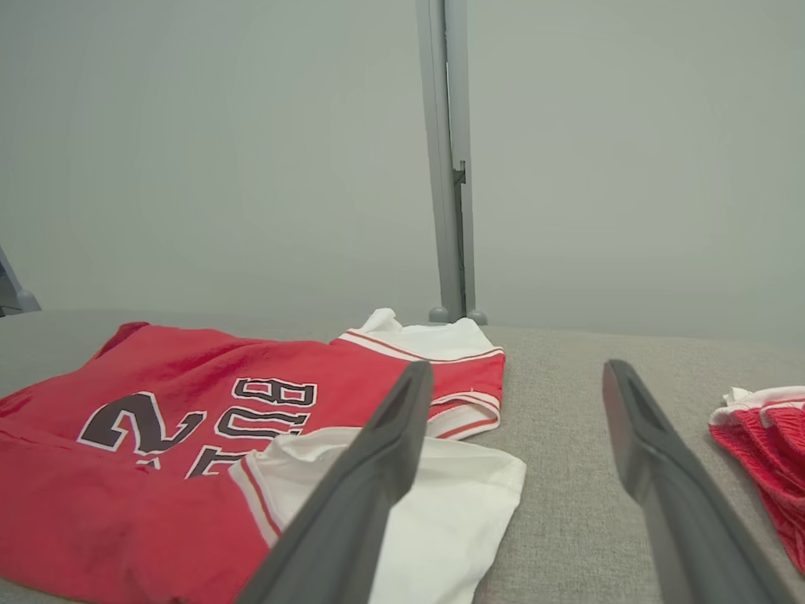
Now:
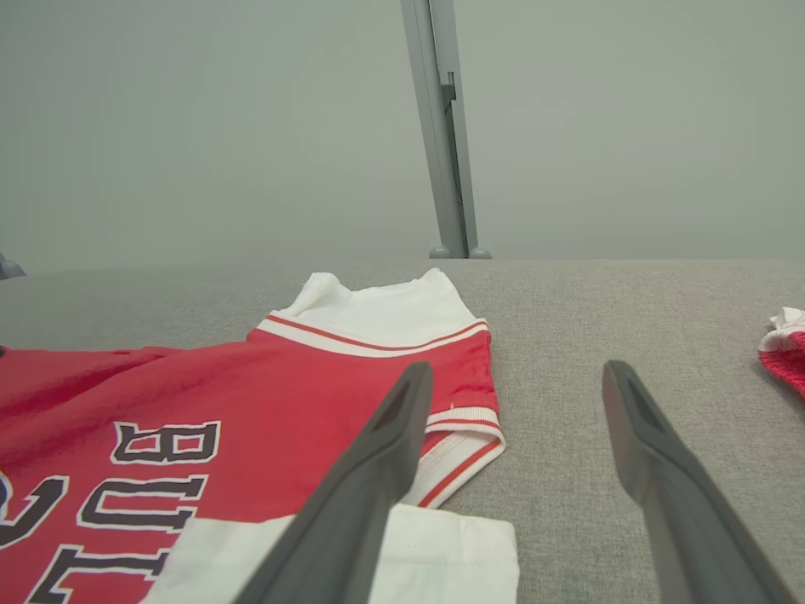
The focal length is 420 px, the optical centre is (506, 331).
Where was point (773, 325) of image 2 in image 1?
[725, 401]
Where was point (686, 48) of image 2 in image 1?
[666, 154]
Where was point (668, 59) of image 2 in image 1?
[651, 162]
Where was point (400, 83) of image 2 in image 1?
[417, 165]
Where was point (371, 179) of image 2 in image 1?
[382, 243]
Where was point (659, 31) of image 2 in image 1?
[644, 140]
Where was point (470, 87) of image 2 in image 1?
[478, 173]
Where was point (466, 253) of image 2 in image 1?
[464, 314]
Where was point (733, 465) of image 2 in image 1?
hidden
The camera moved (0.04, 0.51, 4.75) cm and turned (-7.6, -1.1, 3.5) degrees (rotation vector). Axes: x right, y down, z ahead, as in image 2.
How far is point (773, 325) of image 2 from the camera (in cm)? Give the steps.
Same point in image 1: (725, 401)
Lens distortion: small
With the camera's turn undone = (725, 401) rotated by (7.6, 1.1, -3.5) degrees = (735, 331)
Disparity in x = 735 − 773 = -38 px
Pixels from centre = 735 − 506 = 229 px
Depth = (focal length × move right − pixels from centre × move ahead) ÷ disparity = (420 × 0.04 − 229 × 4.75) ÷ (-38) = (16.8 − 1087.75) ÷ (-38) = -1070.95 ÷ (-38) = 28.2 cm
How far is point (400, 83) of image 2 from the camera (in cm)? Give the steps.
Same point in image 1: (417, 165)
Lens distortion: small
With the camera's turn undone = (417, 165) rotated by (7.6, 1.1, -3.5) degrees = (408, 104)
Disparity in y = 104 − 83 = 21 px
Pixels from centre = 104 − 331 = -227 px
Depth = (focal length × move down − pixels from centre × move ahead) ÷ disparity = (420 × 0.51 − (-227) × 4.75) ÷ 21 = (214.2 − (-1078.25)) ÷ 21 = 1292.45 ÷ 21 = 61.5 cm
